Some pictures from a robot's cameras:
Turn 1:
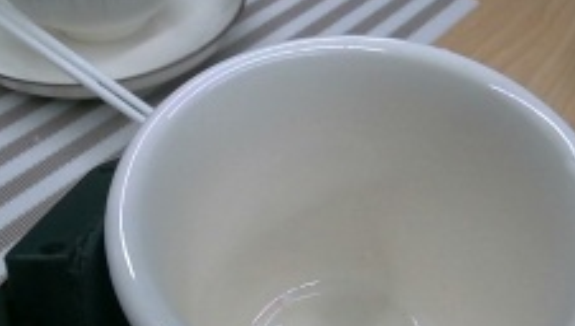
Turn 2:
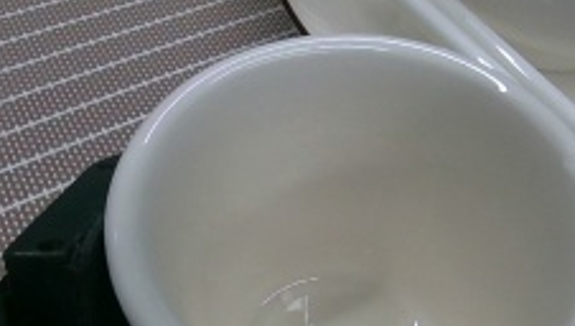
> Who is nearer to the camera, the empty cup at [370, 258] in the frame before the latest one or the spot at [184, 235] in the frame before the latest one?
The spot at [184, 235] in the frame before the latest one.
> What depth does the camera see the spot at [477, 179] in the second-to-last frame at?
~10.0 cm.
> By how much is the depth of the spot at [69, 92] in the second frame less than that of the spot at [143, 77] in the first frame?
12.2 cm.
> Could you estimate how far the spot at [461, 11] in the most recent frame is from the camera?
~14.6 cm.
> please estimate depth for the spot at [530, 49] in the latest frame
~15.4 cm.
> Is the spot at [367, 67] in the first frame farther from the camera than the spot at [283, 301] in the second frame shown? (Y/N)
N.
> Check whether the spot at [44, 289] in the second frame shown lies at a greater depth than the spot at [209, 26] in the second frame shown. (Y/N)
N.
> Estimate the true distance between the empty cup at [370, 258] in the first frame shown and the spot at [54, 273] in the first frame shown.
~7.8 cm.
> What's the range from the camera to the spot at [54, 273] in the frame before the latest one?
~7.2 cm.
